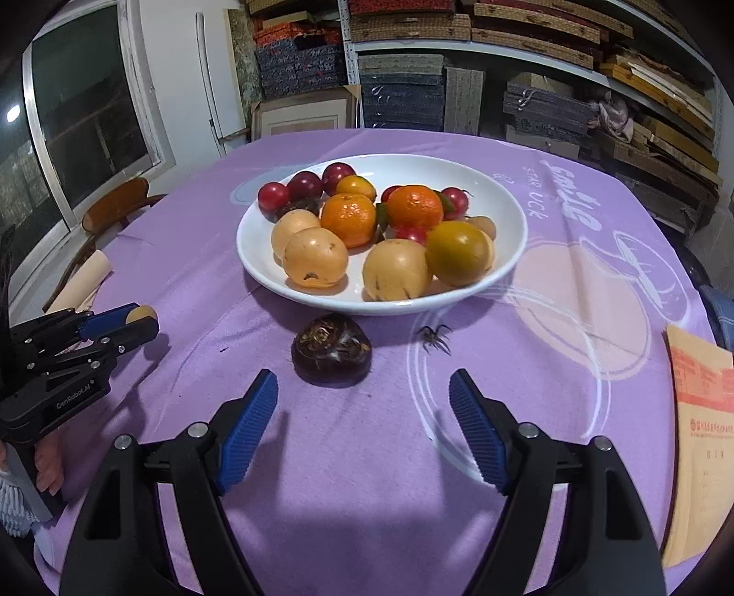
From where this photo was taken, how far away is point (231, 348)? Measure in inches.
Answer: 7.3 in
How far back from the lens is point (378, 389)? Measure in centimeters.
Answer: 15.6 cm
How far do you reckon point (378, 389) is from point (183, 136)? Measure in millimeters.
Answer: 1511 mm
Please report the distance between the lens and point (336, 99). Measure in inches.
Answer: 41.9 in
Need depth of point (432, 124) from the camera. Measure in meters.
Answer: 1.085 m
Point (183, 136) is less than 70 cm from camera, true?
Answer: No
